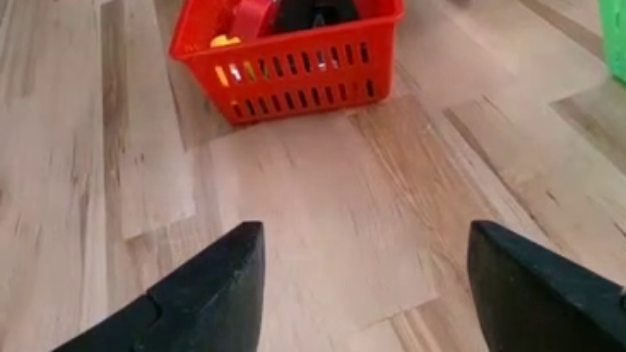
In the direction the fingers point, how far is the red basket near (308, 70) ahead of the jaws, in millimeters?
182 millimeters.
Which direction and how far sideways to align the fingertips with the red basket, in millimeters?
Left: 17 millimeters.
